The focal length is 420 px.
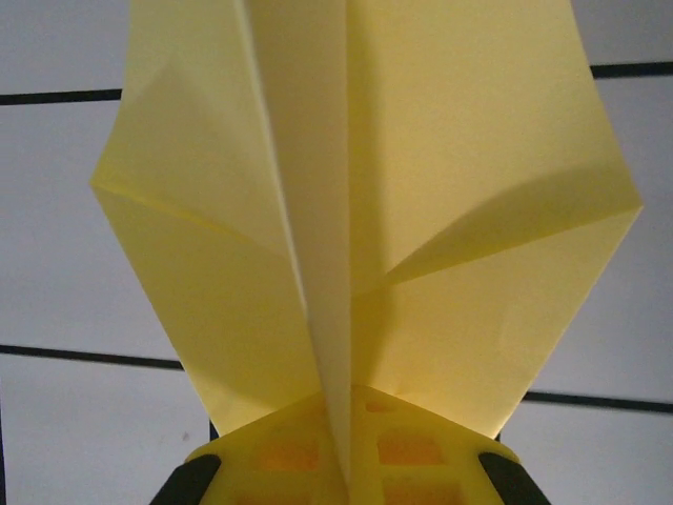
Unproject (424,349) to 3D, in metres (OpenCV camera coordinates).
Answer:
(0.017, 0.018, 0.079)

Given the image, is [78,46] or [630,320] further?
[78,46]

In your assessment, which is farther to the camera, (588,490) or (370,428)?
(588,490)

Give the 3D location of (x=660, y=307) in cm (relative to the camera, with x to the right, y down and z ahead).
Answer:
(9.8, 1.5, 12.4)

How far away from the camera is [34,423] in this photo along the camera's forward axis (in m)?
0.172

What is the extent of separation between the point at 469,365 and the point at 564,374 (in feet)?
0.226

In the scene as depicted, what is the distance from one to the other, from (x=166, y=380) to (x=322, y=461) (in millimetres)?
116

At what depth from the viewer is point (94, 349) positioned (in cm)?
16.3

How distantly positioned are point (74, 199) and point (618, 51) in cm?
19.0

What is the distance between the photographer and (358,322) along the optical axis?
7.8cm

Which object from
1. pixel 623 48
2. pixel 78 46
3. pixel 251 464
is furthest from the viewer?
pixel 78 46

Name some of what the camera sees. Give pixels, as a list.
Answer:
- pale-yellow creased paper plane [421, 210]

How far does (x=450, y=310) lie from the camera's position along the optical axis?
0.080m

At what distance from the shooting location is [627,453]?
0.424ft

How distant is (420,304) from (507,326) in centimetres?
1.9

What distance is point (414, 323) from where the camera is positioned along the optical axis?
3.12 inches

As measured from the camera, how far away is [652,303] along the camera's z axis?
124 mm

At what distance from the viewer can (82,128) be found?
0.154 meters
